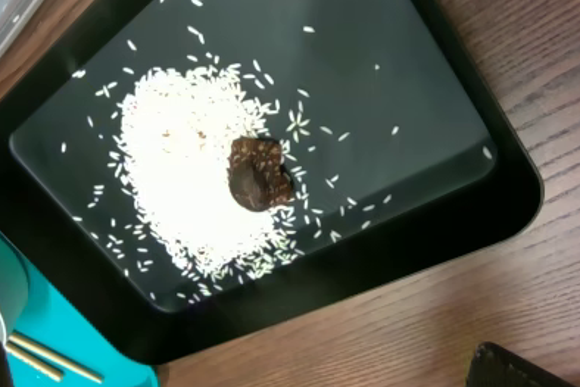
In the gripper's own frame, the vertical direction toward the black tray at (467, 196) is down.
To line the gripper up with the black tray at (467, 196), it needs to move 11.7 centimetres to the right.
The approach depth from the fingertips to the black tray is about 14.8 centimetres.
